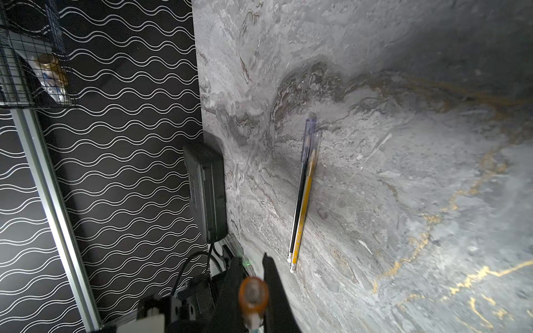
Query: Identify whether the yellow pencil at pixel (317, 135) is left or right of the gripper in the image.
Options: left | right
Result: right
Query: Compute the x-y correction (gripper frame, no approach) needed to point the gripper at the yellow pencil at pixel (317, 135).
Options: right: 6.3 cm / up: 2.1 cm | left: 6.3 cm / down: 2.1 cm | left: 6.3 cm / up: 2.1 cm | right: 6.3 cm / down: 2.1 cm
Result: right: 6.3 cm / up: 2.1 cm
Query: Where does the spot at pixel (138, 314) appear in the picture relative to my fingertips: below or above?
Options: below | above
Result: below
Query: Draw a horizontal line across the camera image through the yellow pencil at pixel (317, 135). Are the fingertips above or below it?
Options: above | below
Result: below
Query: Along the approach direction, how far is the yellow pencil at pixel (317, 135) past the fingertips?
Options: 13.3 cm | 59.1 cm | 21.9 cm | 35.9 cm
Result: 13.3 cm
